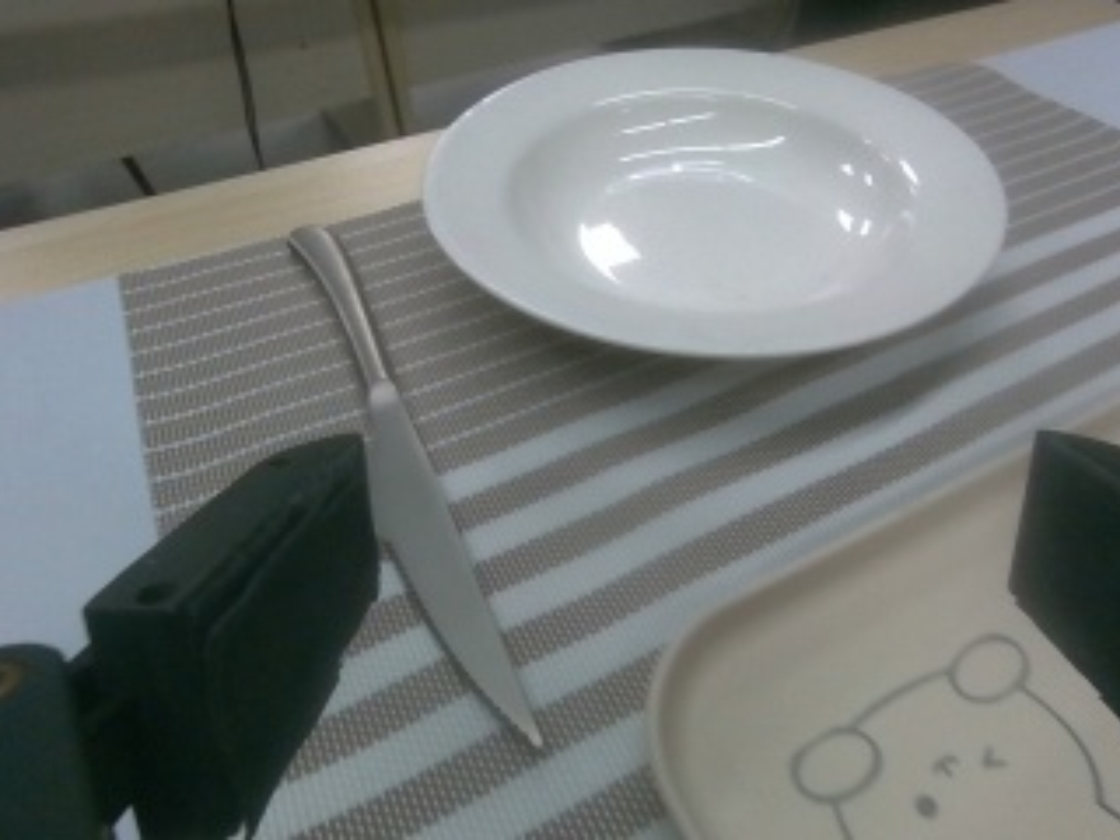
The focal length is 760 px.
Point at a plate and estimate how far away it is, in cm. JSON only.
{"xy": [708, 201], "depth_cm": 31.8}
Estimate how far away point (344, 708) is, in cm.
17.7
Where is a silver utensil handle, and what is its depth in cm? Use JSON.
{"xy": [313, 243], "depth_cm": 29.6}
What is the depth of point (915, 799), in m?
0.163
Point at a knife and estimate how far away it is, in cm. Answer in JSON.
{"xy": [411, 509], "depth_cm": 21.4}
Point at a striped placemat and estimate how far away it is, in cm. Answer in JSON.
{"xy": [652, 474], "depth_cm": 22.4}
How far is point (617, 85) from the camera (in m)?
0.336
